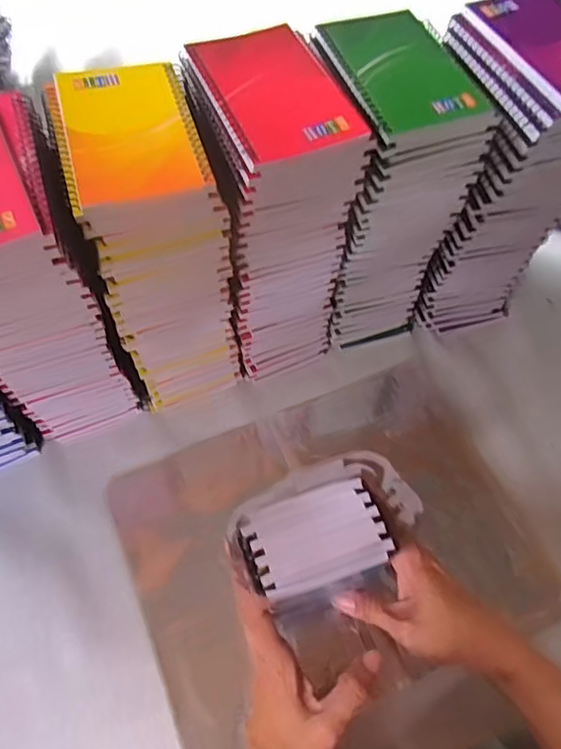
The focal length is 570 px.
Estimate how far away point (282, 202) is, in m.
0.441
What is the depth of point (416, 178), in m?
0.461
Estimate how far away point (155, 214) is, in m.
0.428
